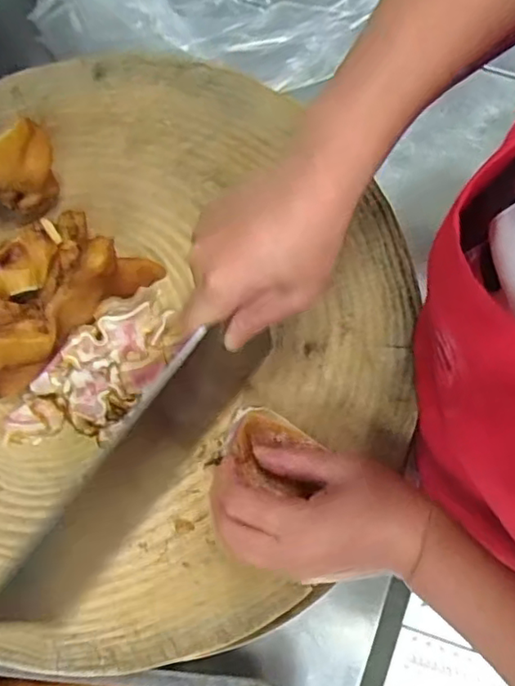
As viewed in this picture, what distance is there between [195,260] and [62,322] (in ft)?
0.440

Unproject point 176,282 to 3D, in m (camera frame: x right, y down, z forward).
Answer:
(-0.061, -0.045, 0.468)

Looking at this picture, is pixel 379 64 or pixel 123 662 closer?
pixel 379 64

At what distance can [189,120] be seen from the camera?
500mm

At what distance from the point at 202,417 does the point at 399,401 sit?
0.142m

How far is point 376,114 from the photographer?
0.996 feet

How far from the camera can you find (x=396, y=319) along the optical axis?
44.1cm

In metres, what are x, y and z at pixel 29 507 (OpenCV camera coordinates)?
(-0.160, 0.117, 0.433)

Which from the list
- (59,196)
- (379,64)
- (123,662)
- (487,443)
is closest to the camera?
(487,443)

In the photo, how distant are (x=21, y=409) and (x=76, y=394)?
41mm

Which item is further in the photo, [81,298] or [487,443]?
[81,298]

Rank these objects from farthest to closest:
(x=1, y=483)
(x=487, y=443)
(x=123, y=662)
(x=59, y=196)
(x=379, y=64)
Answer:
(x=59, y=196)
(x=1, y=483)
(x=123, y=662)
(x=379, y=64)
(x=487, y=443)

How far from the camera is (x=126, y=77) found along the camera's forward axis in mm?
517

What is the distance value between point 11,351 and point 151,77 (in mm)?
258

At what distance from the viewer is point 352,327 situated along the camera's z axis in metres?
0.442

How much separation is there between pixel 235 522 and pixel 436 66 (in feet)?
0.872

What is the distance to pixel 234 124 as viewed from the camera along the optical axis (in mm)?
497

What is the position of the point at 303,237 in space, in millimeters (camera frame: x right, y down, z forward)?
(25, -56, 320)

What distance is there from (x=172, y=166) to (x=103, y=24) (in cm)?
14.4

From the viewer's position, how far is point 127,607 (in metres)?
0.409

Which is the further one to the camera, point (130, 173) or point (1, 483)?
point (130, 173)

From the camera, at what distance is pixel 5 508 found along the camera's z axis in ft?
1.427

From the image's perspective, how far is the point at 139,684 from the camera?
0.421 m
